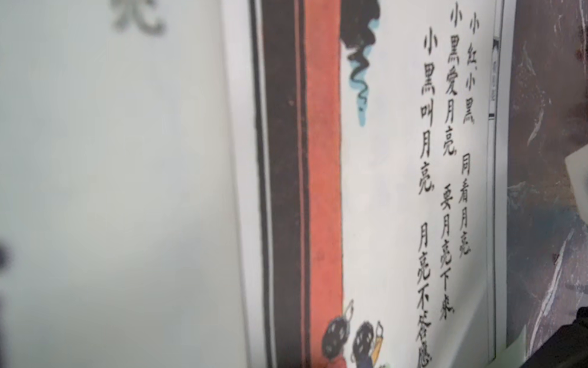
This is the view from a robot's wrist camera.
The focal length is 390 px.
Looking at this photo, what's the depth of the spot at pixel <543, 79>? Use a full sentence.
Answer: From the look of it, the spot at pixel <543, 79> is 0.204 meters from the camera.
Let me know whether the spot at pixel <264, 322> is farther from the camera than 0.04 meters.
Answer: Yes
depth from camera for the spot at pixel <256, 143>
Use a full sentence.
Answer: Measured from the camera, the spot at pixel <256, 143> is 0.076 meters away.
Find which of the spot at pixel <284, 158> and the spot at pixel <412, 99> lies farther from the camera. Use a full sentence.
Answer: Of the spot at pixel <284, 158> and the spot at pixel <412, 99>, the one farther from the camera is the spot at pixel <412, 99>.
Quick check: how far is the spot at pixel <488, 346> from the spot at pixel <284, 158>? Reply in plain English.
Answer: Straight-line distance, the spot at pixel <488, 346> to the spot at pixel <284, 158>: 0.148 meters.
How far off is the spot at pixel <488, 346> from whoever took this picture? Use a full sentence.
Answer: Looking through the camera, the spot at pixel <488, 346> is about 0.170 meters away.
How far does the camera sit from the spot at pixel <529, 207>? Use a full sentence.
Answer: The camera sees the spot at pixel <529, 207> at a depth of 0.200 meters.
